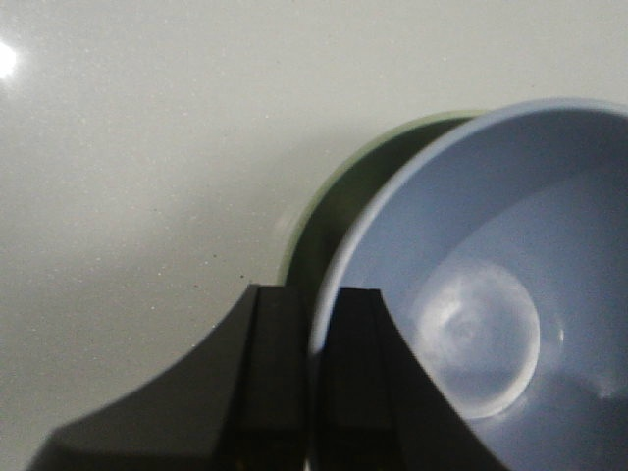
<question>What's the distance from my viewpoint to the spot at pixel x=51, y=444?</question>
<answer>6.0 cm.</answer>
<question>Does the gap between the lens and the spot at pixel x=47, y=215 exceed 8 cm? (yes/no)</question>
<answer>Yes.</answer>
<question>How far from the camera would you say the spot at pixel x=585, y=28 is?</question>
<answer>22.4 cm.</answer>
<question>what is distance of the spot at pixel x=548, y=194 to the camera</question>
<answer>15.4 cm.</answer>
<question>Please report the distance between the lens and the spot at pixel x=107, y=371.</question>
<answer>18.8 cm.</answer>
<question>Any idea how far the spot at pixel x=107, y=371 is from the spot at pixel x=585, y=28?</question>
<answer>25.4 cm.</answer>
